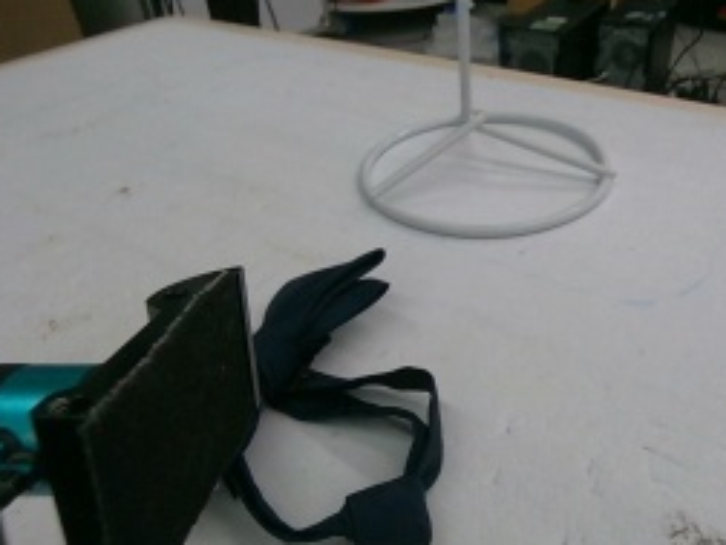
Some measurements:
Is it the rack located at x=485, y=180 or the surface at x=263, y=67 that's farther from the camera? Measured from the camera, the farther of the rack located at x=485, y=180 and the surface at x=263, y=67 is the surface at x=263, y=67.
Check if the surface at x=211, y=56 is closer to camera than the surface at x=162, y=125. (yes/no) No
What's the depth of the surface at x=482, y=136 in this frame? The surface at x=482, y=136 lies at roughly 375 mm from the camera.
